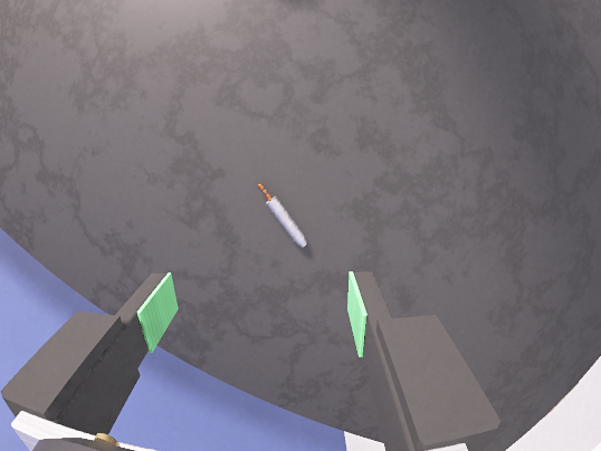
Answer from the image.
Under 18 cm from the camera, the plug at (x=284, y=218)?

No

Which object lies further away from the lens, the spot at pixel (x=372, y=419) or the spot at pixel (x=293, y=104)?

The spot at pixel (x=372, y=419)

From this vantage point, how far off is the spot at pixel (x=273, y=428) (centimetres)? Round it.

About 66 cm

Does the spot at pixel (x=116, y=430) lie farther from the camera than the spot at pixel (x=278, y=153)?

Yes

Depth reading at the spot at pixel (x=99, y=219) (centimetres)? Round it.

About 24 cm

